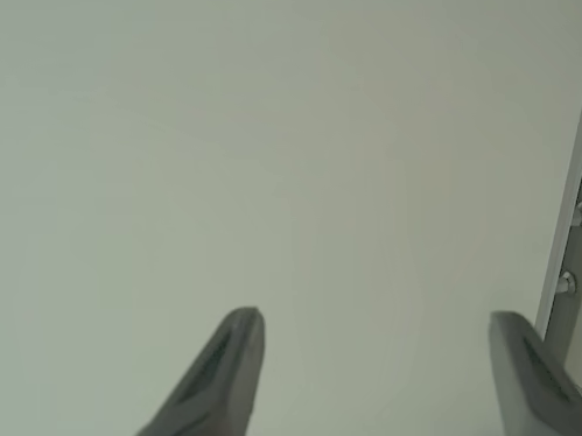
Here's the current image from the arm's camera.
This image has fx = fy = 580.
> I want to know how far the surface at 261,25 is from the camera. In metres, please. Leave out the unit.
0.600
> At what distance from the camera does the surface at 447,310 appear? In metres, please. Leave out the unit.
0.763
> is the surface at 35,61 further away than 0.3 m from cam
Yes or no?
Yes
